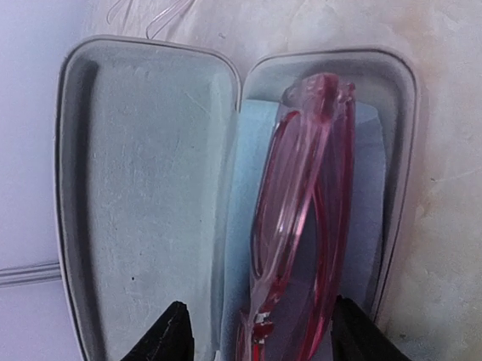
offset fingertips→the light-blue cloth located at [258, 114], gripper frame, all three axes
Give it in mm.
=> left: 1 mm / up: 52 mm / forward: 57 mm
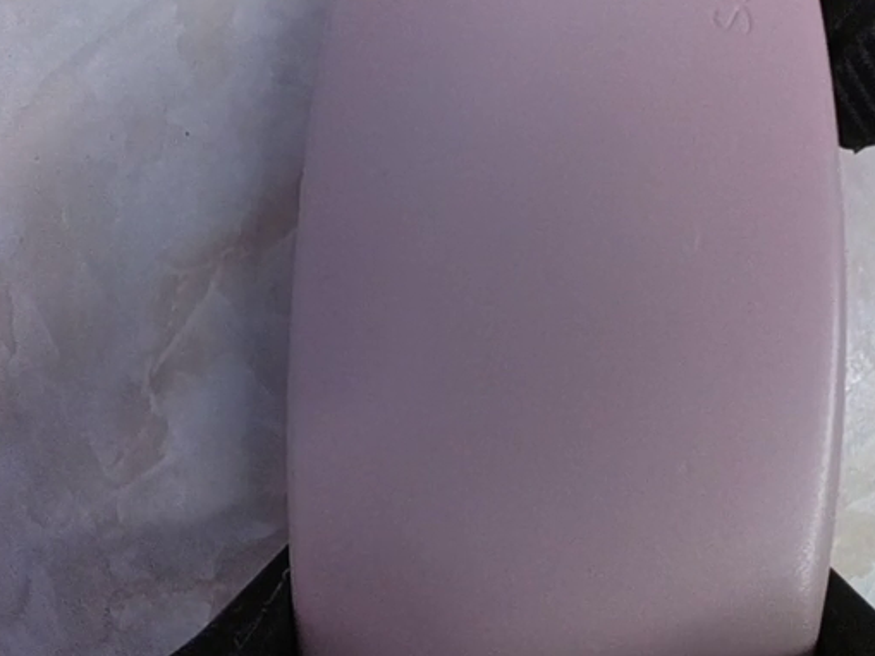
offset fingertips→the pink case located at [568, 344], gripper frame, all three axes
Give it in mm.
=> right: 3 mm / up: 50 mm / back: 6 mm
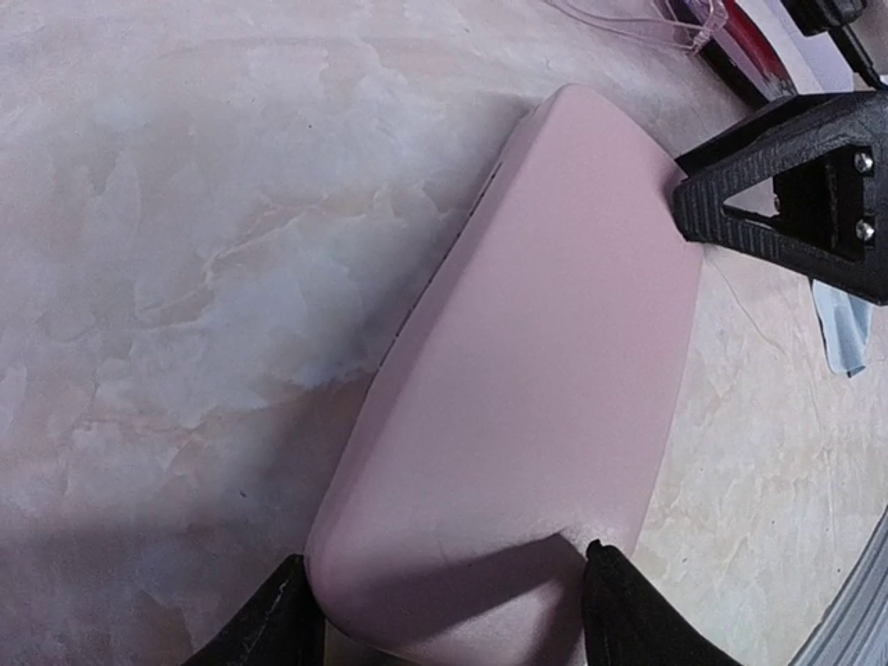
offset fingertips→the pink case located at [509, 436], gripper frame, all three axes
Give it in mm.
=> right: 11 mm / up: 28 mm / forward: 12 mm
